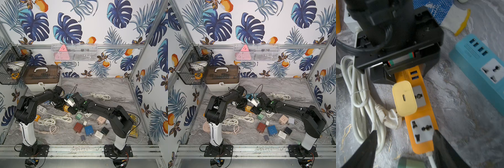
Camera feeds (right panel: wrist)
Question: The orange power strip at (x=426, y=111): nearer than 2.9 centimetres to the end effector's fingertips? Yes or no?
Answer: No.

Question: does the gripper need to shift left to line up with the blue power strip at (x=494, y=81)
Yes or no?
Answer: No.

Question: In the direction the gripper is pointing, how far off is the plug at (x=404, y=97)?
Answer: It's 4.0 centimetres.

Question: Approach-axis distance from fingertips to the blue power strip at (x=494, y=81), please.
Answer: Approximately 8.6 centimetres.

